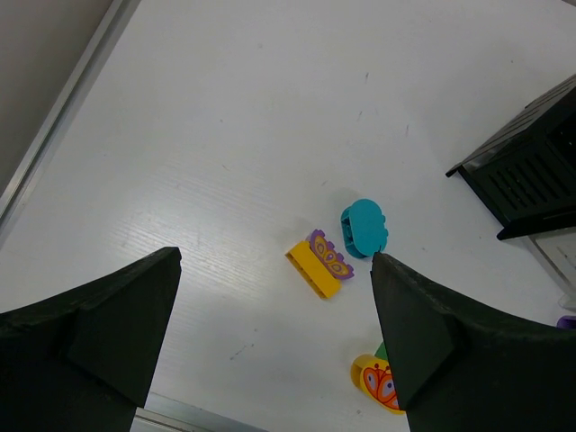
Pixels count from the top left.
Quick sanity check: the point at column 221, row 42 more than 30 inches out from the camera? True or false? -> false
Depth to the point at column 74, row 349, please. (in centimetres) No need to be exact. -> Maybe 8 centimetres.
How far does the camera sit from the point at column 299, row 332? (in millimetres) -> The camera is 378 millimetres from the point at column 299, row 332.
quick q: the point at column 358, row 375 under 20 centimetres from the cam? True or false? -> false
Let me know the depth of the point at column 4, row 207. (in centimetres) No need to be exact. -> The point at column 4, row 207 sits about 37 centimetres away.
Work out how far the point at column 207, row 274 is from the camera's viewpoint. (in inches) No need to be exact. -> 15 inches from the camera.
